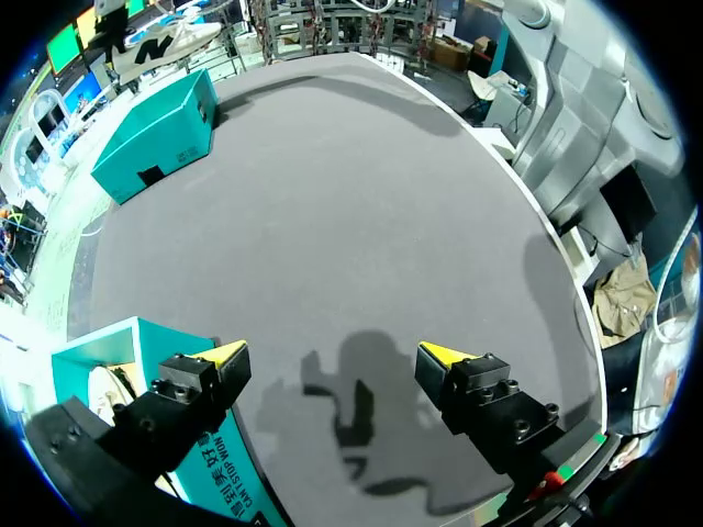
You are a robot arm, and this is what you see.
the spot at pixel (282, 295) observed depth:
290 mm
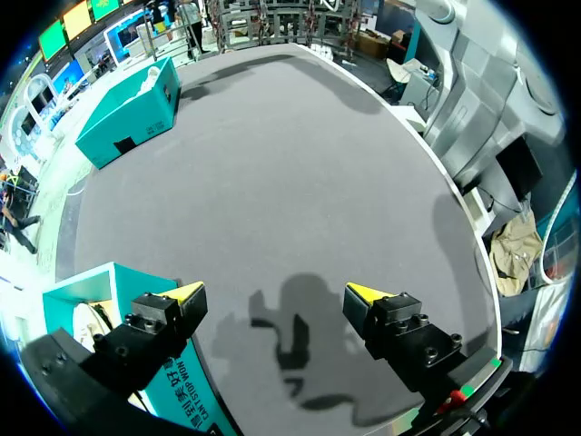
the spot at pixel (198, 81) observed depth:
537 mm
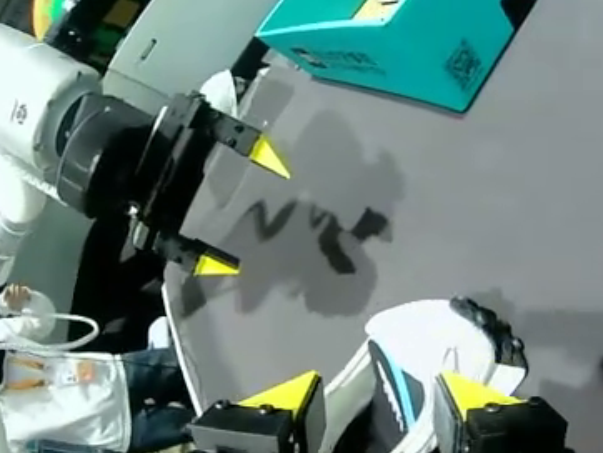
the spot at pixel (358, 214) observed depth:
400 mm
